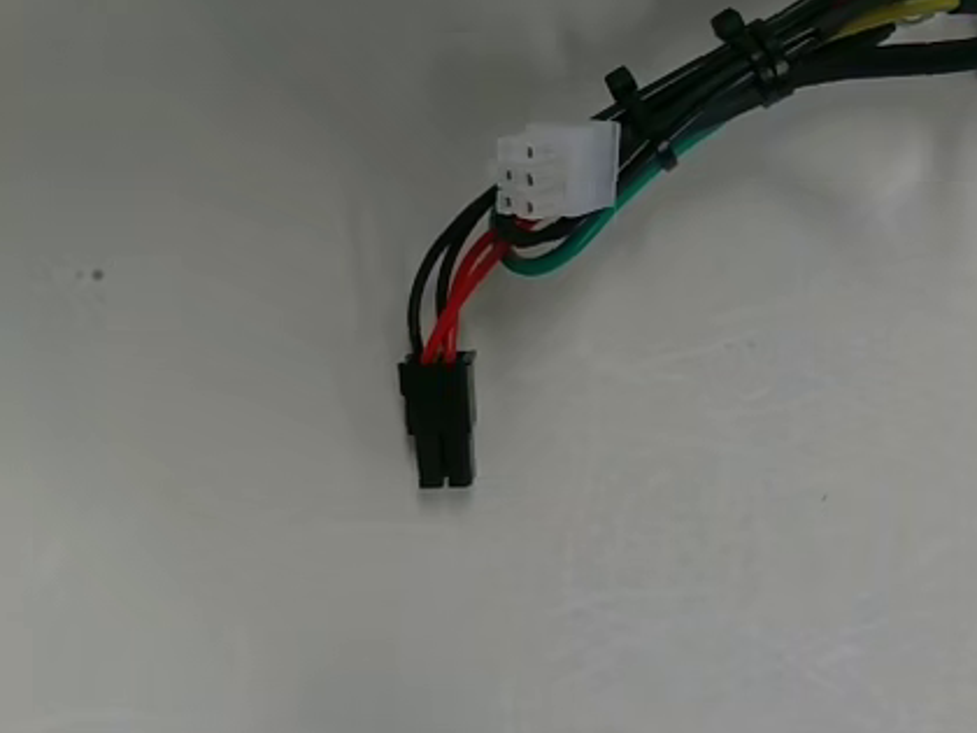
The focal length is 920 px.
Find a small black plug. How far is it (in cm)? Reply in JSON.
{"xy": [440, 410], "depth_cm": 17.6}
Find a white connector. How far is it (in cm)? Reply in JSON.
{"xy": [536, 173], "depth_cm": 14.1}
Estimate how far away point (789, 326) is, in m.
0.180
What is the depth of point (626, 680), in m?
0.186
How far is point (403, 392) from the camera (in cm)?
17.7
